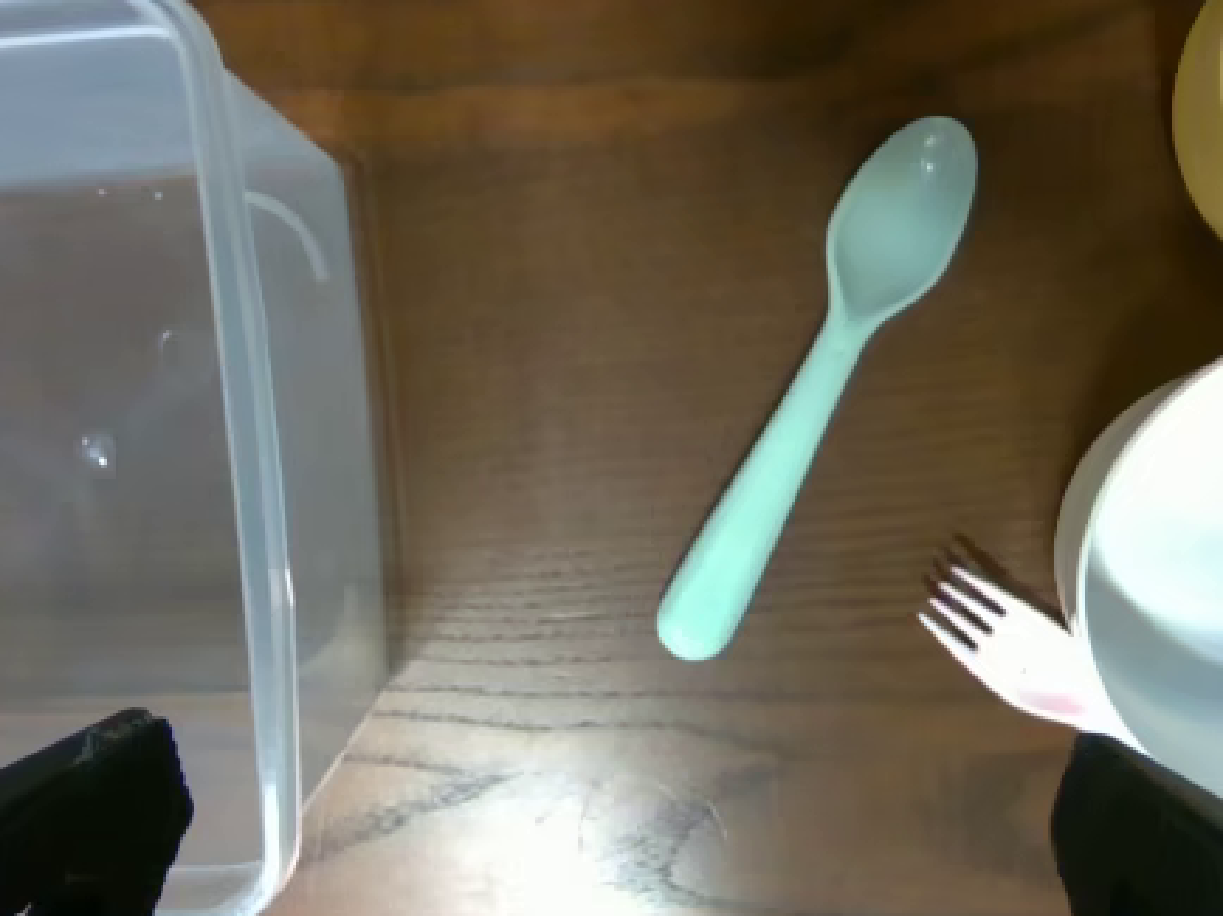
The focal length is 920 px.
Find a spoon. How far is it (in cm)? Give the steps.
Pixel: (905, 201)
Opposite edges: (682, 654), (950, 120)
Span in the image = √((950 - 682)² + (654 - 120)²) = 597 px
Real span ≈ 16.1 cm
Depth = focal length · real span / span in the image = 920 · 16.1 / 597 = 24.8 cm
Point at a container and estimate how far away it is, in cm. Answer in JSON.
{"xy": [46, 536], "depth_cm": 28.2}
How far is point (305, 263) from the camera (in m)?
0.247
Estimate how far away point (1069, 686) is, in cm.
25.5
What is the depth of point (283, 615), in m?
0.172
